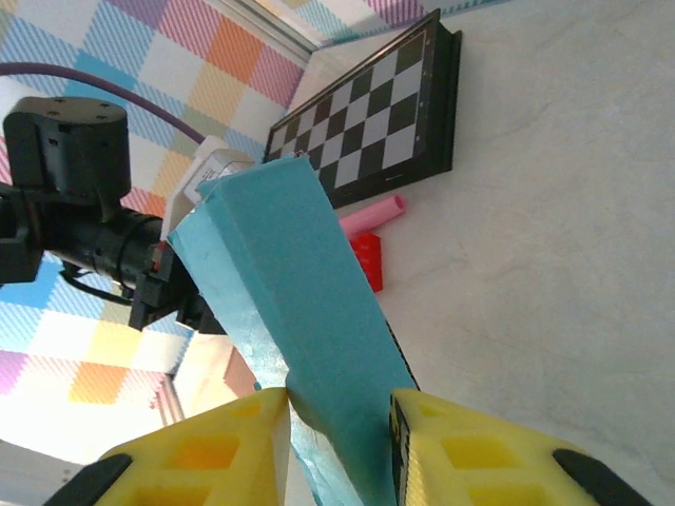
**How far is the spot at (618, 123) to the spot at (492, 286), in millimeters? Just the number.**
150

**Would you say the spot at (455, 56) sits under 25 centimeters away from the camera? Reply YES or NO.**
NO

